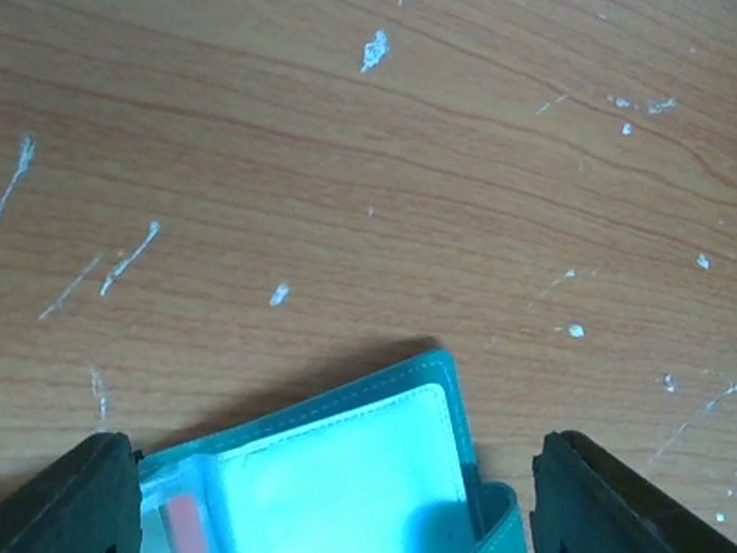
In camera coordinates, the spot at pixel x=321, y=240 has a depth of 18 centimeters.
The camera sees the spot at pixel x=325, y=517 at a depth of 17 centimeters.
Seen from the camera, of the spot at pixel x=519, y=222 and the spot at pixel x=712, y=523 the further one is the spot at pixel x=712, y=523.
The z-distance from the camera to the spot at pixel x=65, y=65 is 15 centimeters.
